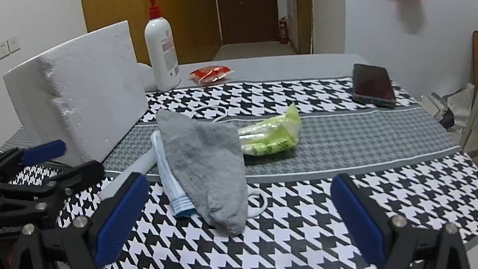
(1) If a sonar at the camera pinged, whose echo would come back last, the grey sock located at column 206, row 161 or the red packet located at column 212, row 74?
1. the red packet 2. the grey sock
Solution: 1. the red packet
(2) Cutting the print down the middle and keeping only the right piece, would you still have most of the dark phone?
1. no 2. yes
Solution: 2. yes
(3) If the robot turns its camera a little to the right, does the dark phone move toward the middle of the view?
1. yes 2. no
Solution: 1. yes
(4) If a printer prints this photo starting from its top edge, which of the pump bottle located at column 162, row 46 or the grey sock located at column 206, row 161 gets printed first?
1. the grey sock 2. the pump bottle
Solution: 2. the pump bottle
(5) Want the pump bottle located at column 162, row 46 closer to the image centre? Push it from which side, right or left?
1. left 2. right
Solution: 1. left
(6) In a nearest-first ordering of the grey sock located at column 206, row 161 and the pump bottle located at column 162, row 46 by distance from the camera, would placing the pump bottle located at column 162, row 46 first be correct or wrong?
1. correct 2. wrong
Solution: 2. wrong
